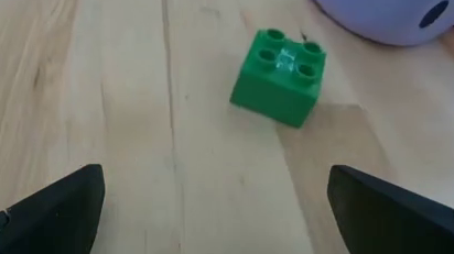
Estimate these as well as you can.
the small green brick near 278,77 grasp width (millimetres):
32
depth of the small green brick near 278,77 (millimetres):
143
